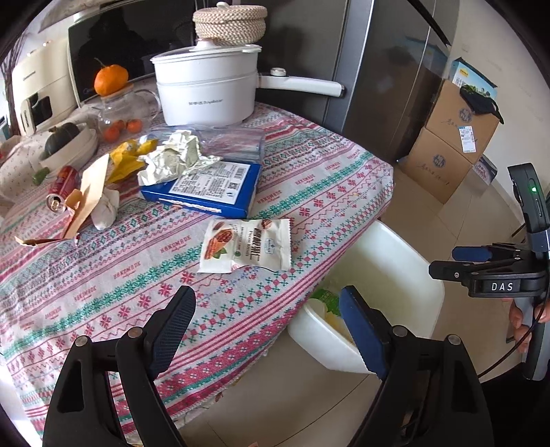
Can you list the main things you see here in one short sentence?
There is a cloth-covered table with a lidded pot, a clear jar, a blue box, a snack packet and crumpled wrappers, plus a white tub, cardboard boxes and black robotic grippers.

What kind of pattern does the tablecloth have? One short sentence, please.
It has rows of small floral motifs and stripes in reds and greens on a pale background.

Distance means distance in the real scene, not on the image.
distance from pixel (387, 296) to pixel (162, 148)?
Close to 516 millimeters.

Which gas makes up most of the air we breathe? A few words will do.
Nitrogen, about 78 percent

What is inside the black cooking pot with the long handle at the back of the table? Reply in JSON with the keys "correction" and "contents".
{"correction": "The pot with the long handle is white, not black.", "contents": "not visible, because the lid is on"}

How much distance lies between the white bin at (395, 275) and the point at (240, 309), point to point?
337 millimeters or so.

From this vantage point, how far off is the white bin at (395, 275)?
379 millimeters or so.

